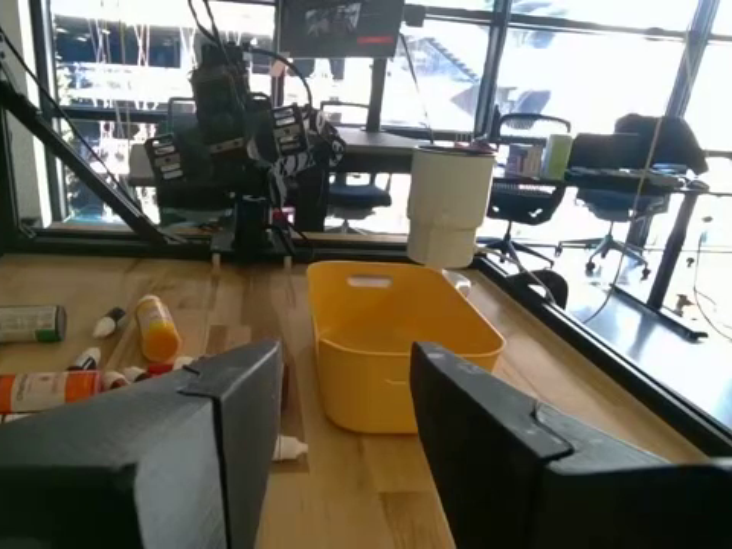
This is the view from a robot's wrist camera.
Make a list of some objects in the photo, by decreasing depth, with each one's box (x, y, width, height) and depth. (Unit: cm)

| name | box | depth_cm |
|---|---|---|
| black jacket | [615, 114, 93, 61] | 302.8 |
| black office chair | [480, 113, 92, 154] | 299.1 |
| black office chair | [555, 189, 114, 90] | 293.4 |
| black monitor | [567, 133, 80, 36] | 247.2 |
| black monitor | [279, 0, 125, 58] | 119.2 |
| white plastic container | [407, 145, 89, 123] | 61.9 |
| yellow plastic bin | [308, 261, 197, 172] | 54.6 |
| orange pill bottle | [136, 294, 45, 69] | 45.5 |

